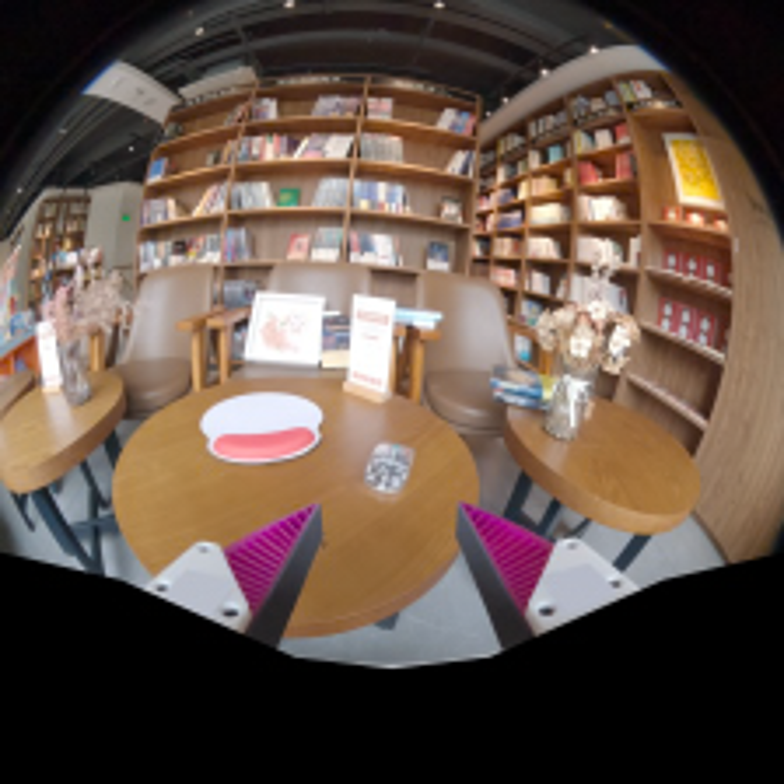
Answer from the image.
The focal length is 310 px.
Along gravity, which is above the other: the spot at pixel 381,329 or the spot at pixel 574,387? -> It's the spot at pixel 381,329.
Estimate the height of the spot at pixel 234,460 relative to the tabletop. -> It's 0.000 m up.
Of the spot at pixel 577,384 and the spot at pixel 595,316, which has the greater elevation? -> It's the spot at pixel 595,316.
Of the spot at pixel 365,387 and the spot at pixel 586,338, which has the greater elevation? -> The spot at pixel 586,338 is higher.
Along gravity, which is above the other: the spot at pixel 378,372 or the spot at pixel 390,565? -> It's the spot at pixel 378,372.
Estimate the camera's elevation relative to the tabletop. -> It's 0.277 m up.
